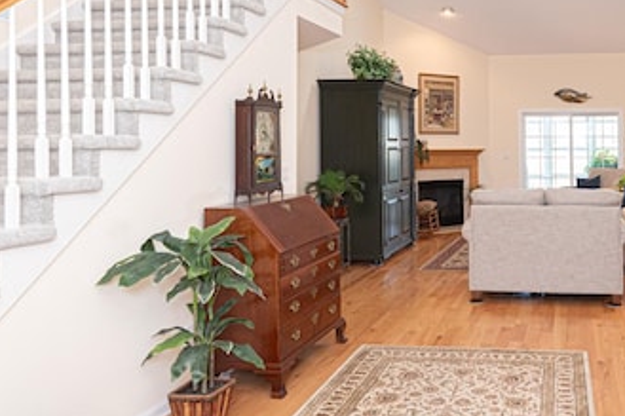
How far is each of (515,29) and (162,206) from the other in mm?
7512

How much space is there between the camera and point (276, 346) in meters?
3.59

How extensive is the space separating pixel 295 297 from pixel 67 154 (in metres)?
1.47

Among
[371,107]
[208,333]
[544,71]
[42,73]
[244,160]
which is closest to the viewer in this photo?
[42,73]

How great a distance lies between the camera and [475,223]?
18.4 feet

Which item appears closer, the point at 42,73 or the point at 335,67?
the point at 42,73

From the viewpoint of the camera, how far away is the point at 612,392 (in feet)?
11.4

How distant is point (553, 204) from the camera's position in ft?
18.0

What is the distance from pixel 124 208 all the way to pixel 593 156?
9046 mm

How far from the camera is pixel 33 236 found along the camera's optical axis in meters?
2.55

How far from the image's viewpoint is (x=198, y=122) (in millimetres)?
3594

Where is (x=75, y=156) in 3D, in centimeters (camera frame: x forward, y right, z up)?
(289, -92, 20)

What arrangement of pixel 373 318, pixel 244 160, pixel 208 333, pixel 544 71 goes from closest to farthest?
pixel 208 333, pixel 244 160, pixel 373 318, pixel 544 71

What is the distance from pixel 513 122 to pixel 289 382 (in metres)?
7.95

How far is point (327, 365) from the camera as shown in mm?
4118

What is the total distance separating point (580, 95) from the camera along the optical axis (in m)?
10.4

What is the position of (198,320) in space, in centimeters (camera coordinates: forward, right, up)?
(320, -49, -49)

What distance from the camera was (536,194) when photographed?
5506 mm

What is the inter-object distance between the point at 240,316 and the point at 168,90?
116cm

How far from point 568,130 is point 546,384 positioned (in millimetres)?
7839

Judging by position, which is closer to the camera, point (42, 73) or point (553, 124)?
point (42, 73)

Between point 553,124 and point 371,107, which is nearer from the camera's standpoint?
point 371,107

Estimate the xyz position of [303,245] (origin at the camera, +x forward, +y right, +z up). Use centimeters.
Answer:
(384, -4, -20)
